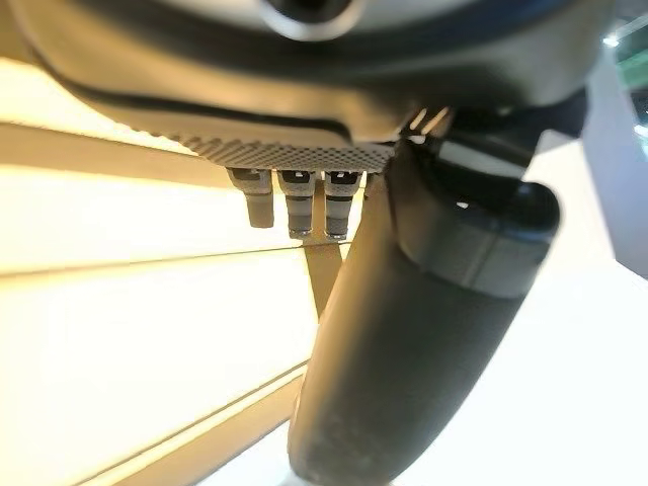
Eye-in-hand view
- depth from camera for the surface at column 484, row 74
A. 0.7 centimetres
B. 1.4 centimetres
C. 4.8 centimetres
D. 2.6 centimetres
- C.
